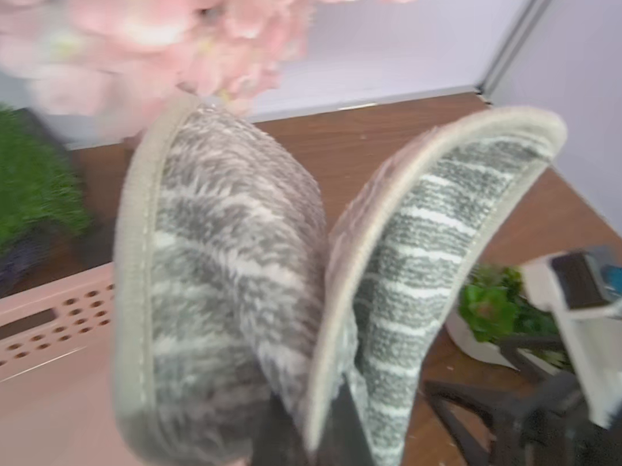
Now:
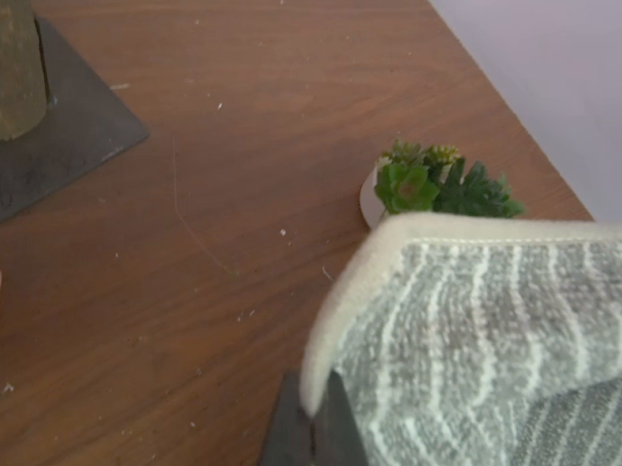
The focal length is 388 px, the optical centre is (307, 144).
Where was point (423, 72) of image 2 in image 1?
hidden
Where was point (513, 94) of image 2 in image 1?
[603, 199]
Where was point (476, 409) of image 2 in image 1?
moved
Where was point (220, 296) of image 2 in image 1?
hidden
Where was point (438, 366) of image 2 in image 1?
moved
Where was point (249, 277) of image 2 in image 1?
hidden
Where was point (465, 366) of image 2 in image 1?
moved
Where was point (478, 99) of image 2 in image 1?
[564, 209]
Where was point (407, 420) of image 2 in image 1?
moved
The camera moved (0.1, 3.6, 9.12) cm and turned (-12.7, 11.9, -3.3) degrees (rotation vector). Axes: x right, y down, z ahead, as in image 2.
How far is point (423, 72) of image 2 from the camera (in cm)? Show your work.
In image 1: hidden, so can't triangulate
Depth by eye: about 60.8 cm
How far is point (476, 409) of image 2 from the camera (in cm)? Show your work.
In image 1: it moved, so can't triangulate
Depth by eye: about 10.5 cm
